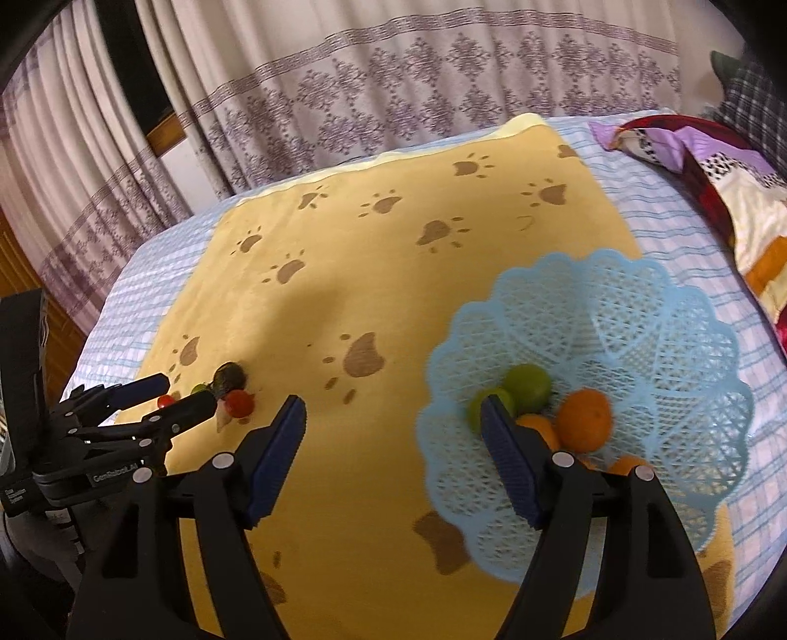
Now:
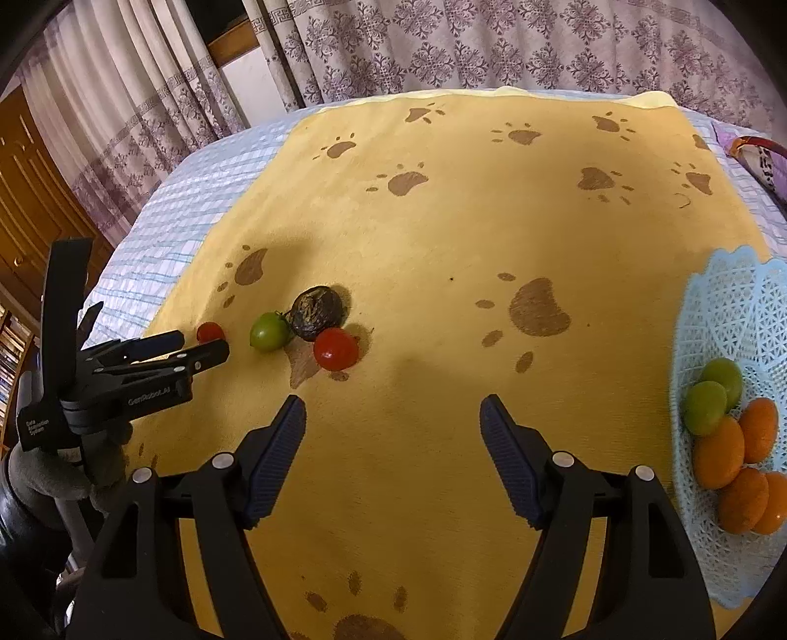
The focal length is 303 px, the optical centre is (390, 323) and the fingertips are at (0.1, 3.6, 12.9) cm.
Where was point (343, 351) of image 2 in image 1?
[245, 404]
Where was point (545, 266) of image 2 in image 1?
[374, 321]
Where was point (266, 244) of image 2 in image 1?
[199, 333]
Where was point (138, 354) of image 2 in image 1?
[120, 402]
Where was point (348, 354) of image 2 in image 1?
[248, 406]
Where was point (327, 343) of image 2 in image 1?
[235, 400]
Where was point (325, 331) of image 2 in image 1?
[232, 392]
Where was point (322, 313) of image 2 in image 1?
[229, 381]
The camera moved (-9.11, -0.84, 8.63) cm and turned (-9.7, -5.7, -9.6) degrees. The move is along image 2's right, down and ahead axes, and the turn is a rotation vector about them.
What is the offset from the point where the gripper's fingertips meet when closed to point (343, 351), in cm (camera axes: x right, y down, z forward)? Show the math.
In image 1: (245, 404)
Lens distortion: too large to triangulate
Estimated depth ≈ 18.4 cm
Right of the camera = (x - centre x) · depth / focal length = (343 - 390) · 18.4 / 303 = -2.9 cm
Down from the camera = (y - centre y) · depth / focal length = (351 - 323) · 18.4 / 303 = 1.7 cm
From the fingertips = (right, down, depth) - fingertips = (-2.9, 1.7, 18.4) - (0.1, 3.6, 12.9) = (-3.0, -1.9, 5.5) cm
Between the fingers? no
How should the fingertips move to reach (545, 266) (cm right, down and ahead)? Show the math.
In image 1: (374, 321)
Lens distortion: too large to triangulate
Estimated depth ≈ 18.8 cm
Right of the camera ≈ 10.8 cm
Down from the camera ≈ -4.0 cm
From the fingertips = (right, down, depth) - fingertips = (10.8, -4.0, 18.8) - (0.1, 3.6, 12.9) = (10.7, -7.6, 5.9) cm
Between the fingers? no
